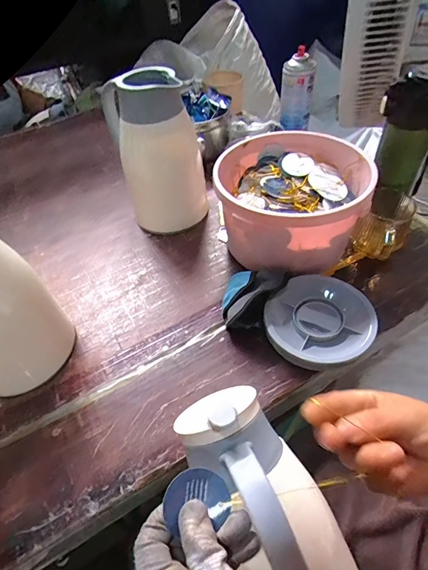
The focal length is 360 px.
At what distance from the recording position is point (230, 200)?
0.47 metres

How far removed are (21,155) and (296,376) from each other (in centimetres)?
87.2

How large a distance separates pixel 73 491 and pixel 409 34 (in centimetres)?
88.3

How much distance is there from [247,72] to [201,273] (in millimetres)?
886

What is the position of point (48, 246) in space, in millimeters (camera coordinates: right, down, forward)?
(-301, -69, 652)

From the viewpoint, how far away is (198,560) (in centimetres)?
23.8

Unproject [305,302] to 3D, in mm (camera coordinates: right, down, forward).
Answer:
(123, 24, 483)

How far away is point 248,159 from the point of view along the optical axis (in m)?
0.59

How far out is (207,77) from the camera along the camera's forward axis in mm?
986

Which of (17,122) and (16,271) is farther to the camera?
(17,122)

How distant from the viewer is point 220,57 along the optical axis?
3.750 feet

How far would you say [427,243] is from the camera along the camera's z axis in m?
0.57

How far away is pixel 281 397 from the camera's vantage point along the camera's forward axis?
1.438ft

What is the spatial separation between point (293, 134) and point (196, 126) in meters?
0.25

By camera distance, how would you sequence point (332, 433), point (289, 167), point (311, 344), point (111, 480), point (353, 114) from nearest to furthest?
1. point (332, 433)
2. point (111, 480)
3. point (311, 344)
4. point (289, 167)
5. point (353, 114)

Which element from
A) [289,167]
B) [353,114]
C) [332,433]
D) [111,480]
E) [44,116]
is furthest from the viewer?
[44,116]

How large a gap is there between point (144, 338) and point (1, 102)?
4.326 ft

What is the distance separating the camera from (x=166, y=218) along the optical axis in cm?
62.7

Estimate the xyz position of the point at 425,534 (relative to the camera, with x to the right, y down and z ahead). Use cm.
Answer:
(22.4, 26.4, 37.9)

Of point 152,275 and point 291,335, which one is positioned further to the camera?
point 152,275

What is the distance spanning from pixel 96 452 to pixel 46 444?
0.06 metres

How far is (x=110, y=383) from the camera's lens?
458mm

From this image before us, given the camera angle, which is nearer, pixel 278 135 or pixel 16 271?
pixel 16 271
